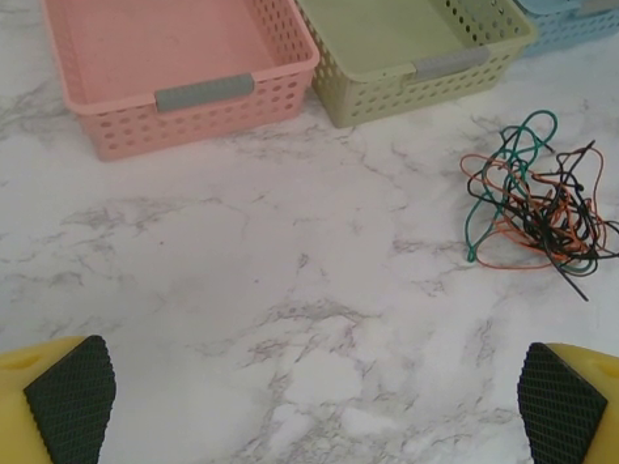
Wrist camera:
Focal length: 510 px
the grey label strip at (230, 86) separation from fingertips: 0.347 m.
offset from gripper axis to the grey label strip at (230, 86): Left: 0.073 m, down: 0.042 m.
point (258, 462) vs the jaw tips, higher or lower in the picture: Lower.
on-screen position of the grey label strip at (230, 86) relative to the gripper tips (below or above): Above.
